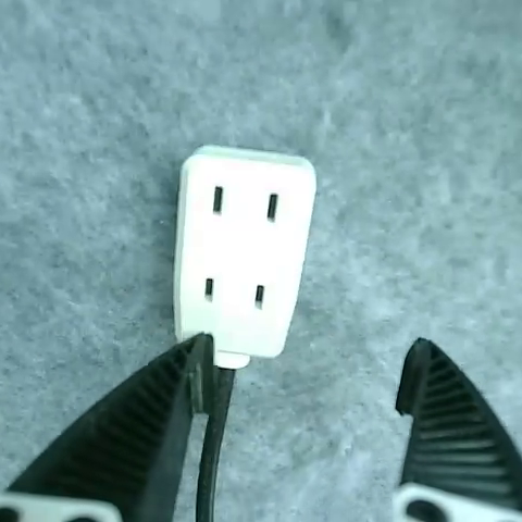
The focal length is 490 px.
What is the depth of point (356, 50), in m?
0.115
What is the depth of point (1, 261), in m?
0.129
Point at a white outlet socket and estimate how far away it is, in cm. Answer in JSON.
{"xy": [243, 252], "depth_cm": 11.3}
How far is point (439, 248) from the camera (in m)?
0.133
